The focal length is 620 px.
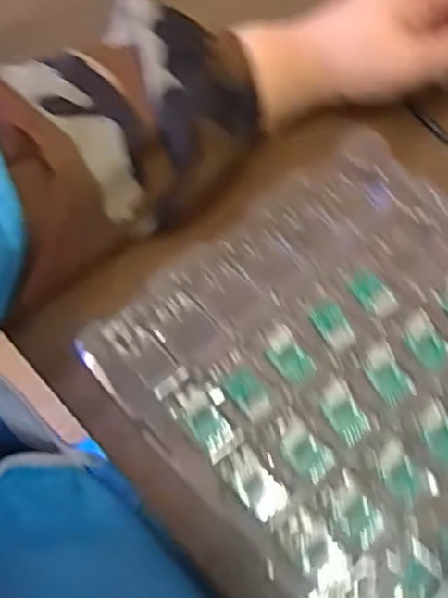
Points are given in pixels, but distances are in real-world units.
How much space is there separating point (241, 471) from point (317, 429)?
4.4 cm

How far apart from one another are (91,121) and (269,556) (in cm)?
23.2

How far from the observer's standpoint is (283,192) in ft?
1.206

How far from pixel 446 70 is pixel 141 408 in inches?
10.35

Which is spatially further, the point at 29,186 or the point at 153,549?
the point at 29,186

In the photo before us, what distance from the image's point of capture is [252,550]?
290 mm

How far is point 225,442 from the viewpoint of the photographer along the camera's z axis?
0.314m

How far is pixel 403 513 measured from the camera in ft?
0.931

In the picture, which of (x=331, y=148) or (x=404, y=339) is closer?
(x=404, y=339)

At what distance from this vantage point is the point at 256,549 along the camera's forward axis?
0.948 ft

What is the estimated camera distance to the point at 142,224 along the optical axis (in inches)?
14.66

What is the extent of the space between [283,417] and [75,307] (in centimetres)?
13.2

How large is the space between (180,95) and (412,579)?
0.265 metres

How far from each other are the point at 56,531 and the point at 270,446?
0.350 feet

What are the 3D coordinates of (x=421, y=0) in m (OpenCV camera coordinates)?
(0.109, -0.155, 0.362)

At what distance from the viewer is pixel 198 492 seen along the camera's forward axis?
1.007 feet

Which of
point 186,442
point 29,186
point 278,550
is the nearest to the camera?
point 278,550

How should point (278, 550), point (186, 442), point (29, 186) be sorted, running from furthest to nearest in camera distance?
1. point (29, 186)
2. point (186, 442)
3. point (278, 550)

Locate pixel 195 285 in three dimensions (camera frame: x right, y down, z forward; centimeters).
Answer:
(-1.3, -0.4, 35.2)

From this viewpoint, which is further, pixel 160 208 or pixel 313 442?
pixel 160 208

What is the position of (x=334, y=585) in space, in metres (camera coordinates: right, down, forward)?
(0.051, 0.137, 0.271)

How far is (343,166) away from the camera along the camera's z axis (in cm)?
37.0

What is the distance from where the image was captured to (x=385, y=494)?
28.9 centimetres
